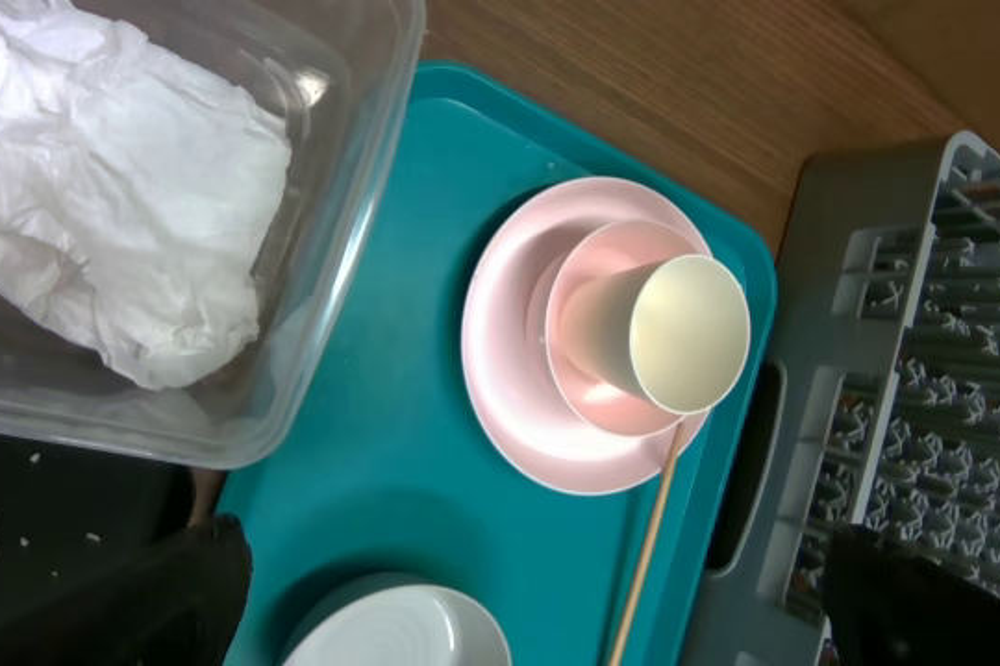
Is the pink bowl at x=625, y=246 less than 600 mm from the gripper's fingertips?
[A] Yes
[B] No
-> [A]
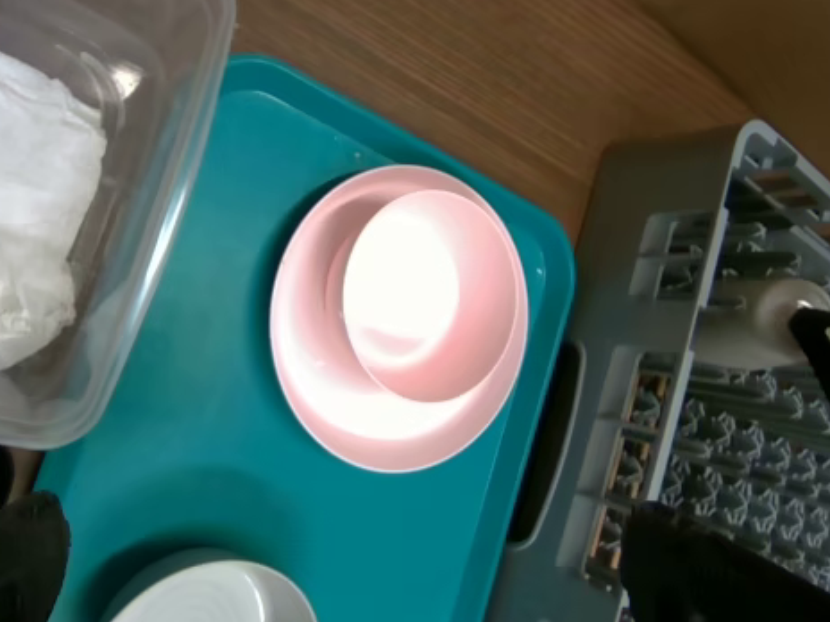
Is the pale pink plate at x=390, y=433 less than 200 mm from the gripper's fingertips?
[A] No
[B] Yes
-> [A]
